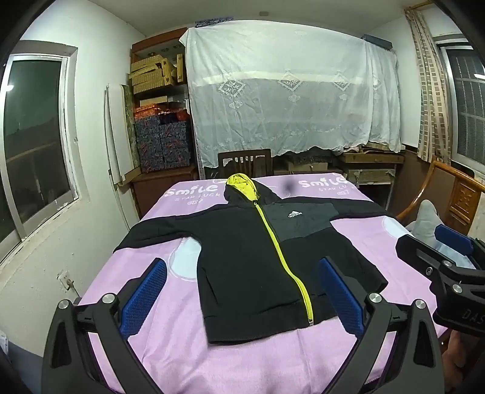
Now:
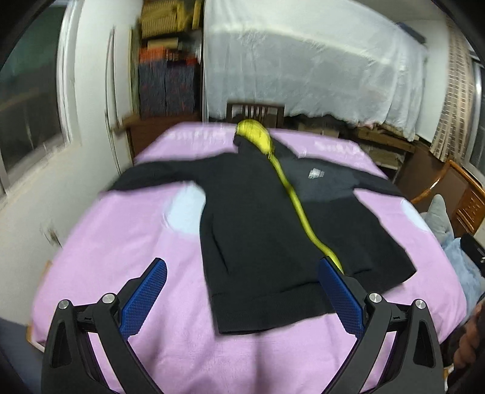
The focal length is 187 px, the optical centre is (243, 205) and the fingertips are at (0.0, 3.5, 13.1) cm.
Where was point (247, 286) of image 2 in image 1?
[230, 311]
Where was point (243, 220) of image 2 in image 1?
[230, 263]
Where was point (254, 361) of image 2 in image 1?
[237, 364]
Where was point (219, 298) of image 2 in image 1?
[210, 319]
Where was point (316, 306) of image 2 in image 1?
[287, 324]
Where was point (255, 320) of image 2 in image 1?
[238, 333]
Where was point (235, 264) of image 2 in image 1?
[223, 297]
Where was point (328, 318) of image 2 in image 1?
[299, 332]
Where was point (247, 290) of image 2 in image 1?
[230, 314]
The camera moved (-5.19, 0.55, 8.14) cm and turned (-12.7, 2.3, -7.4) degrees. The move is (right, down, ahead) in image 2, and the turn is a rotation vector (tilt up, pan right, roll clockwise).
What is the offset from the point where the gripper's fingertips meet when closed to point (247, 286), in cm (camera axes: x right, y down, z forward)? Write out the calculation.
Match in image 1: (230, 311)
Lens distortion: too large to triangulate
Estimated depth ≈ 20.2 cm
Right of the camera ≈ 0.4 cm
Down from the camera ≈ 9.4 cm
From the fingertips = (right, down, depth) - fingertips = (0.4, 9.4, 20.2) - (0.0, 3.5, 13.1) = (0.4, 5.9, 7.1) cm
Would closing now pinch that exact spot? no
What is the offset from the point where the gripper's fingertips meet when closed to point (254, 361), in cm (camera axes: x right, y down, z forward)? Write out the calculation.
Match in image 1: (237, 364)
Lens distortion: too large to triangulate
Estimated depth ≈ 14.2 cm
Right of the camera ≈ 1.1 cm
Down from the camera ≈ 16.1 cm
From the fingertips = (right, down, depth) - fingertips = (1.1, 16.1, 14.2) - (0.0, 3.5, 13.1) = (1.1, 12.6, 1.1) cm
Would closing now pinch that exact spot? no
